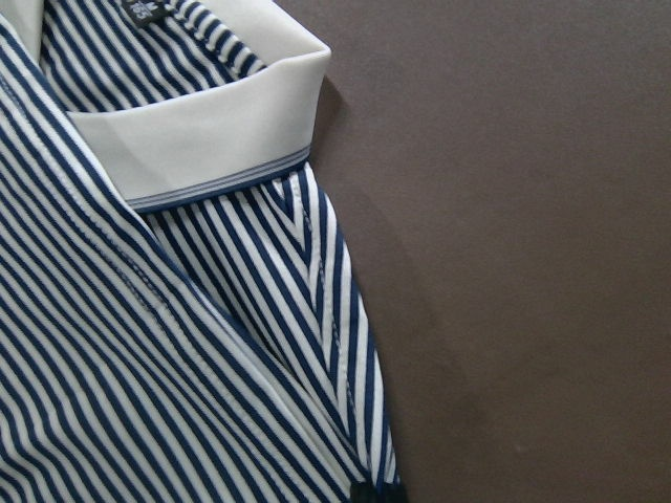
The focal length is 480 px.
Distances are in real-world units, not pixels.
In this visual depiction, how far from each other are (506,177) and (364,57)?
7.2 centimetres

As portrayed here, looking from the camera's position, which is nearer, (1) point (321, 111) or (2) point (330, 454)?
(2) point (330, 454)

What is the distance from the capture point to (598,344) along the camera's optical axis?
0.551 ft

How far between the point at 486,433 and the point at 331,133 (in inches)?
4.87

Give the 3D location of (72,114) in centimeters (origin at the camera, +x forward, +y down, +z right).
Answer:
(19.7, -5.5, -10.8)

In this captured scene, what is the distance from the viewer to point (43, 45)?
0.206 m

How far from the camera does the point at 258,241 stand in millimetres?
180

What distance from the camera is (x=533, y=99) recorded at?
0.181 metres

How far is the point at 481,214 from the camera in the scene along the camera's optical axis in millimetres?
178

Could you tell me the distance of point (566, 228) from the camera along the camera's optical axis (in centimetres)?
17.4

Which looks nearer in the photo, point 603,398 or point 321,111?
point 603,398

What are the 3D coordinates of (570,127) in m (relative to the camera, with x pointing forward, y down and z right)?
(0.178, -0.045, 0.086)

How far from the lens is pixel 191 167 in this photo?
0.603 ft

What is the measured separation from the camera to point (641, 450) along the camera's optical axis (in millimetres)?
162

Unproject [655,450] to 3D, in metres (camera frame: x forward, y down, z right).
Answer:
(0.161, 0.067, 0.107)

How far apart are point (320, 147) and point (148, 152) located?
6.6cm

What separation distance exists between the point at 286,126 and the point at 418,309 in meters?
0.082

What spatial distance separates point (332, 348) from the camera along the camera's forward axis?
17.2 centimetres

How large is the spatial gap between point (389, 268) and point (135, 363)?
99mm

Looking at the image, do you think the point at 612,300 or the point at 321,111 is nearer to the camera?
the point at 612,300

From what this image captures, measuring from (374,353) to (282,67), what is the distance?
0.353ft
